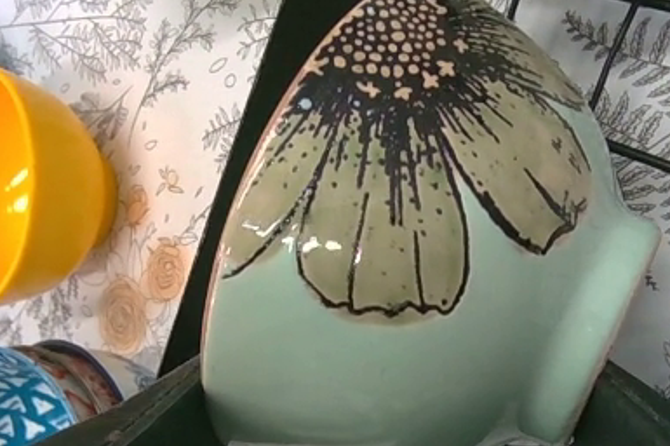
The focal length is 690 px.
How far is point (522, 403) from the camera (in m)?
0.13
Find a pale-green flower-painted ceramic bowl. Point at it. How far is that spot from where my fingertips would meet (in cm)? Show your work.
Where the fingertips would meet: at (401, 371), depth ≈ 14.9 cm
Pale-green flower-painted ceramic bowl: at (435, 256), depth ≈ 11.1 cm
Forward = object depth - fingertip depth = 11.1 - 14.9 = -3.8 cm
Right of the fingertips ≈ 0.6 cm
Down from the fingertips ≈ -2.3 cm
Total distance = sqrt(forward^2 + right^2 + down^2) = sqrt((-3.8)^2 + 0.6^2 + (-2.3)^2) = 4.5 cm
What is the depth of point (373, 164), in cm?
10.9
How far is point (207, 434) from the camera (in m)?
0.13
